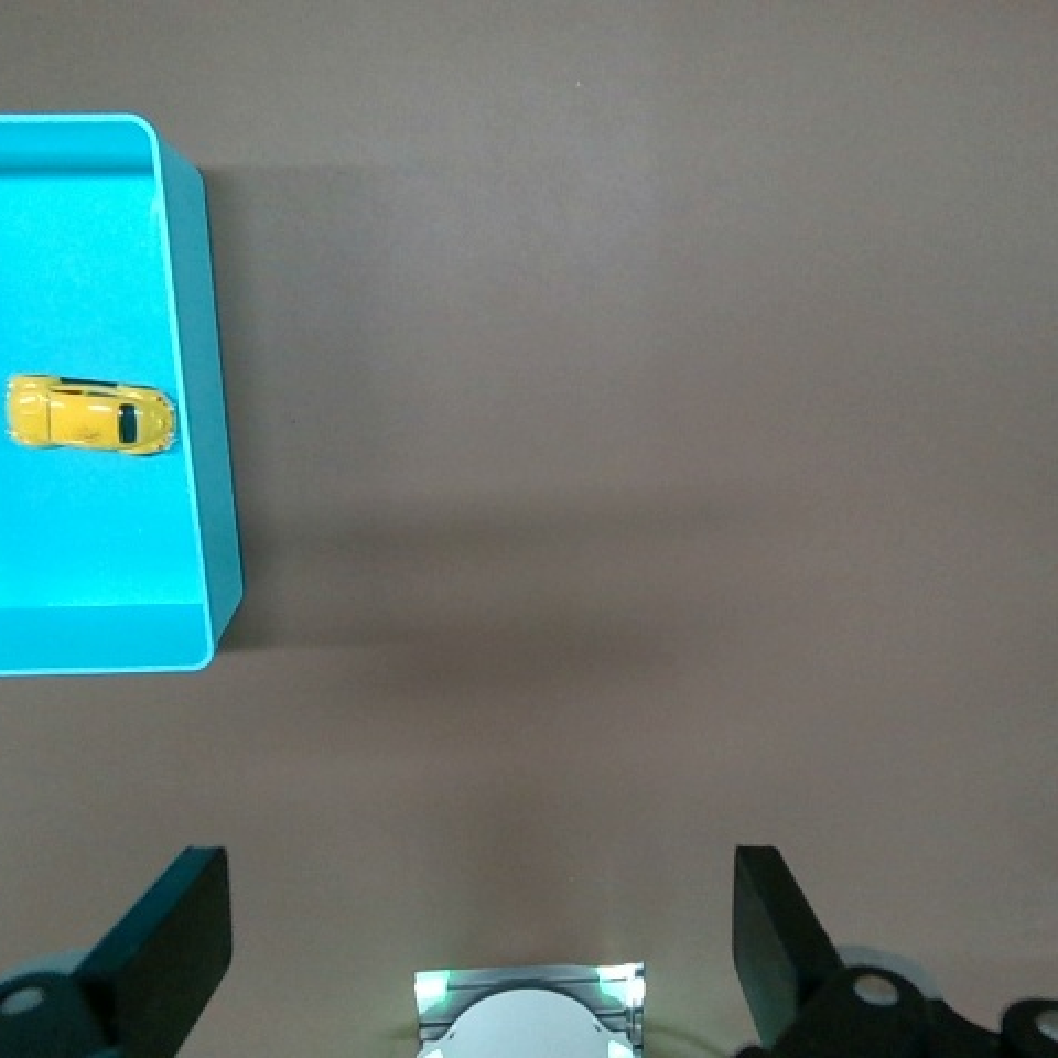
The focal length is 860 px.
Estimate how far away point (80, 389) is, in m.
0.562
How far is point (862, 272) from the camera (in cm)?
58.9
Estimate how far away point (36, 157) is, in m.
0.519
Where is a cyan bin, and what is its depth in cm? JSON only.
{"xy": [197, 397], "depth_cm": 51.7}
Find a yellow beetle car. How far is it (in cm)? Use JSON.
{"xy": [91, 415], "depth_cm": 55.6}
